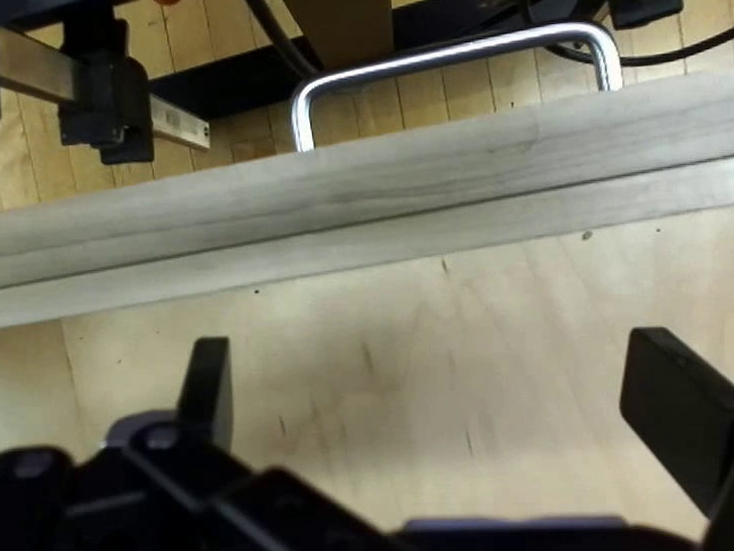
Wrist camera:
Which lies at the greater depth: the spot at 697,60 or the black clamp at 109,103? the spot at 697,60
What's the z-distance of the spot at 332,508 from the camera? 9.2 cm
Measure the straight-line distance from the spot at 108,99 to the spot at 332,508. 20.3 cm
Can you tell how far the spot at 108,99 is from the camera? 25.2 cm
